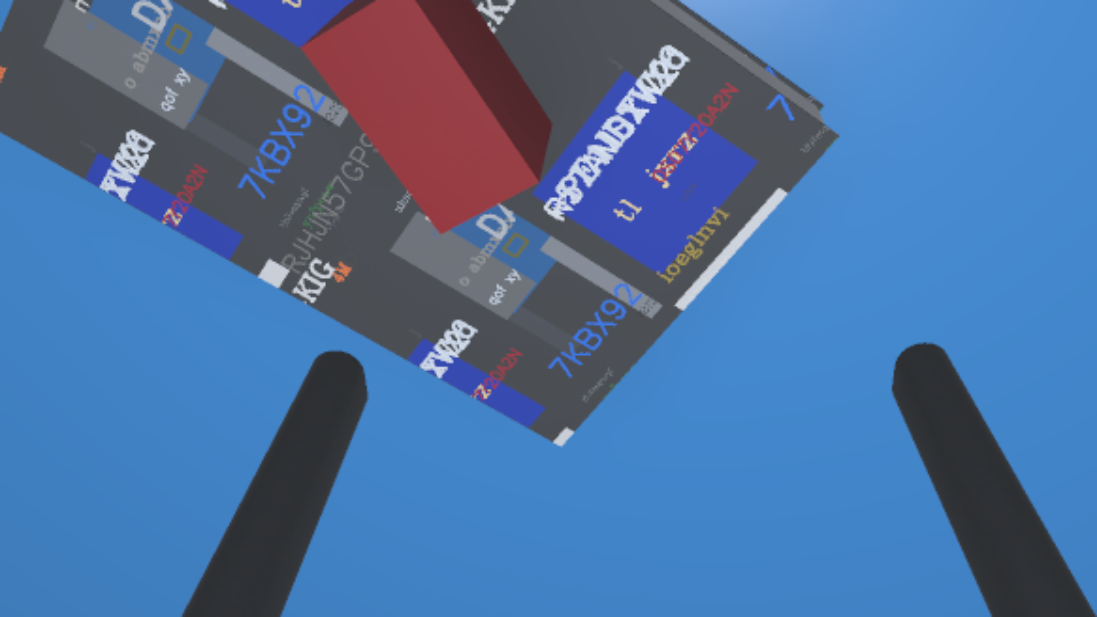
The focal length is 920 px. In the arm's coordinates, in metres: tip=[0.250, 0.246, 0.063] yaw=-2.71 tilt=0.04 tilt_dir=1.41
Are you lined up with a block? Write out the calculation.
Block: at (435, 93)
Spot straight below the gripper: (633, 60)
Error right in the picture ≈ -0.048 m
Error up in the picture ≈ 0.006 m (measured parallel to the ground, though from here the point appears below the landing spot)
Picture right, in the arm's axes = (cos(yaw), sin(yaw)) = (cos(-2.71), sin(-2.71)) = (-0.908, -0.418)
Picture up, in the arm's axes = (-sin(yaw), cos(yaw)) = (0.418, -0.908)
Move = error right × picture right + error up × picture up = -0.048 × (-0.908, -0.418) + 0.006 × (0.418, -0.908) = (0.046, 0.015) m
Goal = tip + move = (0.250, 0.246) + (0.046, 0.015) = (0.296, 0.261) m
Length of the move = √(0.046² + 0.015²) = 0.048 m
Lined up (within 0.02 m)? 0.048 ≥ 0.02, so no
